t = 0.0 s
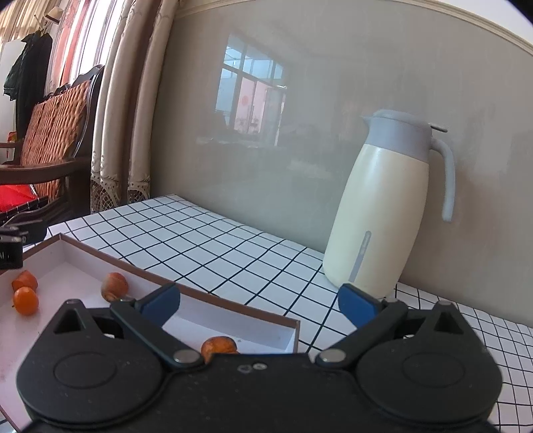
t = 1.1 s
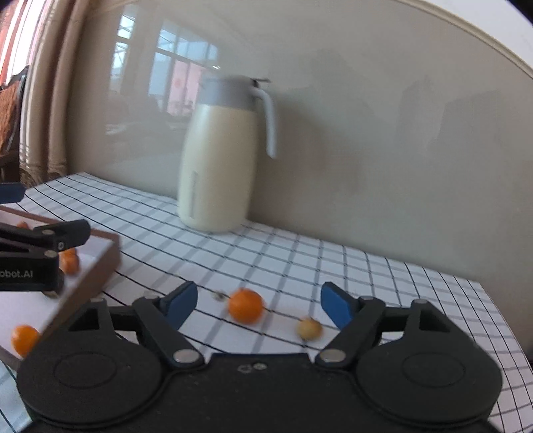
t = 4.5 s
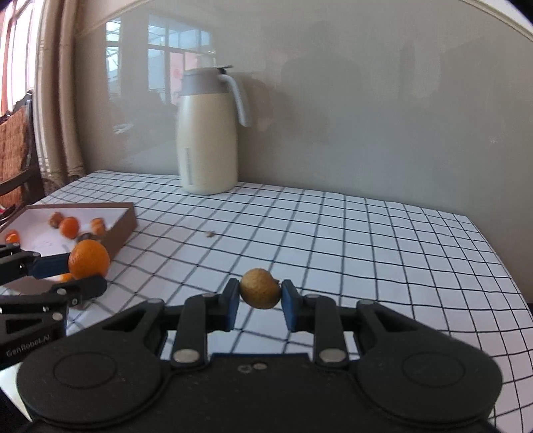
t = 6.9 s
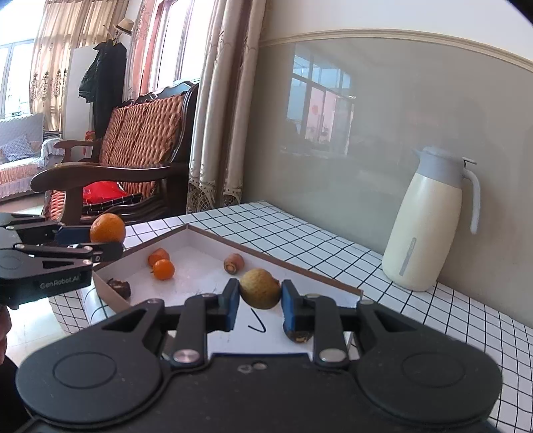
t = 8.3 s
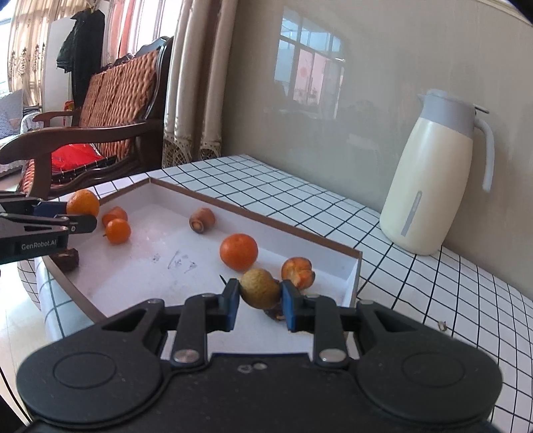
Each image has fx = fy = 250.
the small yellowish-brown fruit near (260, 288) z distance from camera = 5.2 inches
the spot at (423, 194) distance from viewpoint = 12.7 inches
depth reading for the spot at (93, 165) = 30.0 inches
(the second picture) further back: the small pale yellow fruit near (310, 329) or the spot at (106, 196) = the spot at (106, 196)
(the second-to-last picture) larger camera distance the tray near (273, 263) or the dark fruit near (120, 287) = the tray
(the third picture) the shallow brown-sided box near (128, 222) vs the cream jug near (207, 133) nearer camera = the shallow brown-sided box
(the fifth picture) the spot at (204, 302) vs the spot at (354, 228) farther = the spot at (354, 228)
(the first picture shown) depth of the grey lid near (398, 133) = 10.8 inches
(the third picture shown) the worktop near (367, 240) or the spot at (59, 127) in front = the worktop near (367, 240)
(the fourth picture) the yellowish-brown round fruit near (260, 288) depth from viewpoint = 5.2 inches
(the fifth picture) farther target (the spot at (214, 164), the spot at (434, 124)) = the spot at (214, 164)
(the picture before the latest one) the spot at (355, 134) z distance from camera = 22.2 inches
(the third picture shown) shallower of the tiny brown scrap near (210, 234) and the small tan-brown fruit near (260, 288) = the small tan-brown fruit
